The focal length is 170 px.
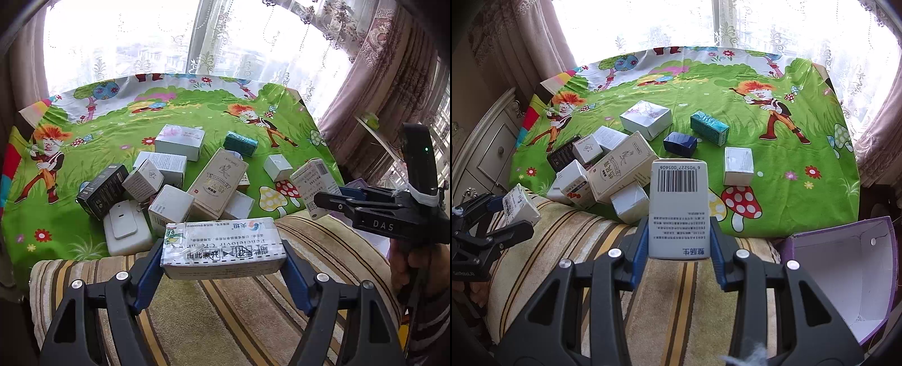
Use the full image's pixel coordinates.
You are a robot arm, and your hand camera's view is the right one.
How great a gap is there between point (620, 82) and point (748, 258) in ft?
2.08

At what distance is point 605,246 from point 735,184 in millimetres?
186

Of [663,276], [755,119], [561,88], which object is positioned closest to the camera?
[663,276]

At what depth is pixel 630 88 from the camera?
0.48 m

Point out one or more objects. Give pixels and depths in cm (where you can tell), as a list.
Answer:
- barcode (678,181): 11.6 cm
- teal box (709,127): 27.6 cm
- dresser (488,152)
- dark blue box (680,144): 27.0 cm
- tall beige box (624,166): 21.0 cm
- cream box (518,209)

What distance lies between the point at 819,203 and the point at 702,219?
224mm

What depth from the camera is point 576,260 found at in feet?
0.45

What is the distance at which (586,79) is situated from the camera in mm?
532

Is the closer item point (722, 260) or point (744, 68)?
point (722, 260)

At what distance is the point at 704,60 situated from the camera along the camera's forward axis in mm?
505

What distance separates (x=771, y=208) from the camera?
0.22m

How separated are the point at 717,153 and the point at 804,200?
163mm

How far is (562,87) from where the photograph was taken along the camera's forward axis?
456 mm

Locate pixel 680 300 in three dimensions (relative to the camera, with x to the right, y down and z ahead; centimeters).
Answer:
(0.0, 10.0, 11.2)

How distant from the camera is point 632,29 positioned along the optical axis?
0.48 meters

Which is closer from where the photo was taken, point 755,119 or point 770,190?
point 770,190

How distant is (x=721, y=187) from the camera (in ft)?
0.81

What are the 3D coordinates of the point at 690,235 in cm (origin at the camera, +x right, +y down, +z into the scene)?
(0.7, 3.8, 10.4)
